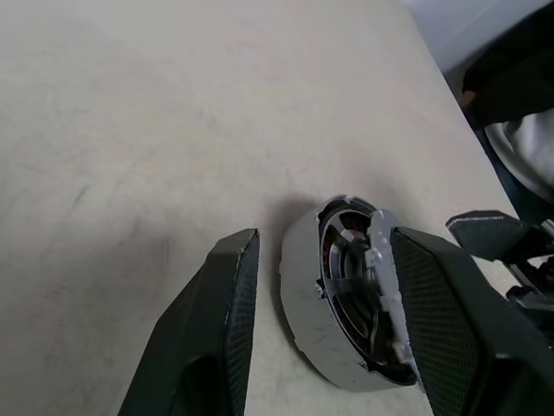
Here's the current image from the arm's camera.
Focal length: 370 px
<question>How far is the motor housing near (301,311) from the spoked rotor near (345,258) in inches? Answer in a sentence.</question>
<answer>The segment joining the motor housing near (301,311) and the spoked rotor near (345,258) has a length of 1.2 in.</answer>
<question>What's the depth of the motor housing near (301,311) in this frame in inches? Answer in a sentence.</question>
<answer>The motor housing near (301,311) lies at roughly 5.9 in from the camera.</answer>
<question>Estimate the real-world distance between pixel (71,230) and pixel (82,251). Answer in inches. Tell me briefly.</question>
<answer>distance from pixel (71,230) to pixel (82,251) is roughly 0.3 in</answer>
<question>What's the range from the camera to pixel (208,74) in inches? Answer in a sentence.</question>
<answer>Judging by eye, pixel (208,74) is 8.1 in from the camera.</answer>
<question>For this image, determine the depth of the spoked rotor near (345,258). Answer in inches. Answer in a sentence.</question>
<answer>The estimated depth of the spoked rotor near (345,258) from the camera is 6.4 in.</answer>
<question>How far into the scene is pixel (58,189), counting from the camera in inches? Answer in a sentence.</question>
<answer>Relative to the camera, pixel (58,189) sits at a depth of 4.8 in.</answer>
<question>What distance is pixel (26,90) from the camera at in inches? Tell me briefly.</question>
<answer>The camera is separated from pixel (26,90) by 5.2 in.</answer>
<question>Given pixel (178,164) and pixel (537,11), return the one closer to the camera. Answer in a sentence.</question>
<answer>Comparing pixel (178,164) with pixel (537,11), the nearer to the camera is pixel (178,164).</answer>
